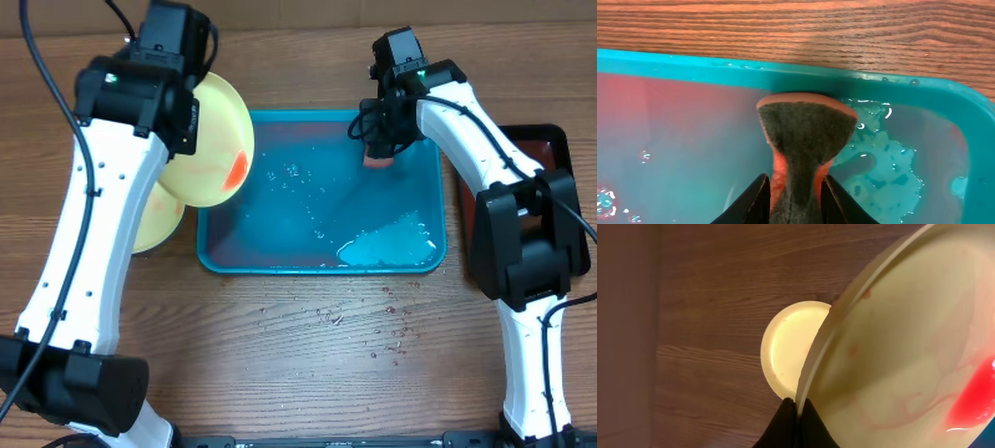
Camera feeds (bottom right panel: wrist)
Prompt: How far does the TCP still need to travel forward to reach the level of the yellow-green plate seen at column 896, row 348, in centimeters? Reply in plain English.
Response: Along the gripper's pointing direction, the yellow-green plate seen at column 896, row 348 lies ahead of the fingertips by 2.9cm.

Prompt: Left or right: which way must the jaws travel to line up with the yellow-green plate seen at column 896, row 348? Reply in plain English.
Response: In the photo, the yellow-green plate seen at column 896, row 348 is found to the right of the gripper.

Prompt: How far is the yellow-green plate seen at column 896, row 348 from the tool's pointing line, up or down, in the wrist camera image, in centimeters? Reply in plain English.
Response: In the gripper frame, the vertical correction needed to align with the yellow-green plate seen at column 896, row 348 is 1.6cm up.

